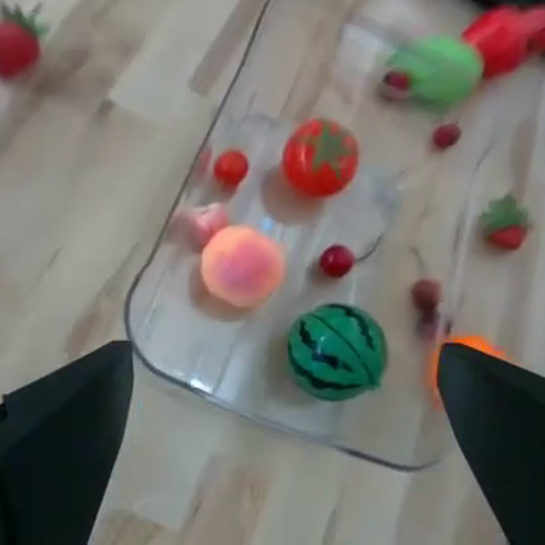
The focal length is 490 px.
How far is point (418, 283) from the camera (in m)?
0.38
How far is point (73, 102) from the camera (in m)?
0.35
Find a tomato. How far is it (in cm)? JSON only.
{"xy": [321, 153], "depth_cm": 33.8}
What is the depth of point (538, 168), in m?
0.47
